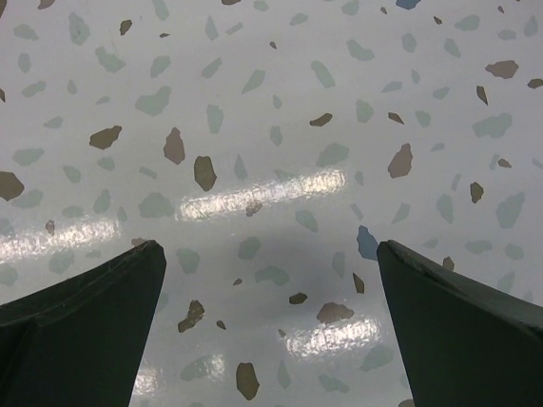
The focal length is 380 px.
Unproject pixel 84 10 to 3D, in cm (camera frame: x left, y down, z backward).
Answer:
(11.1, -11.4, -21.9)

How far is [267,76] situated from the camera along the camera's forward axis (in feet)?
0.727

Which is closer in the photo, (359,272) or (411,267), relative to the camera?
(411,267)

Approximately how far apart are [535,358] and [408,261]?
6.0 centimetres

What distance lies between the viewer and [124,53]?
21.8 cm

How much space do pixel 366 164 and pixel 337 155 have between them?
0.060 ft

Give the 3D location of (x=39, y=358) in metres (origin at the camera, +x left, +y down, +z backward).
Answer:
(0.045, 0.030, -0.072)

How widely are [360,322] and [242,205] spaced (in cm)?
9.5

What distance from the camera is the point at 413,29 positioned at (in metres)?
0.229

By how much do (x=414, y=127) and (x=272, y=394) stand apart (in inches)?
6.88

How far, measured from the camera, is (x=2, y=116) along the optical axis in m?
0.212

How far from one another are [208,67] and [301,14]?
6.6 centimetres

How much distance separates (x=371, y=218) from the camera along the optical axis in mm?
218

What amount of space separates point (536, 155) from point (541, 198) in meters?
0.026

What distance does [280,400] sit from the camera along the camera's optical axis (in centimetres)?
20.7

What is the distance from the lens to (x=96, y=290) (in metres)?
0.095

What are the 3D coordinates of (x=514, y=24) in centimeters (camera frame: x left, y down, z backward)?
(-15.4, -11.3, -23.3)

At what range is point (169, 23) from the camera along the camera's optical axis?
221 millimetres

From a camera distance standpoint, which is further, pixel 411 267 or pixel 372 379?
pixel 372 379

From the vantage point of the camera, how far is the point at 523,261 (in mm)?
221

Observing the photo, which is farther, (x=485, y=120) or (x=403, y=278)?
(x=485, y=120)
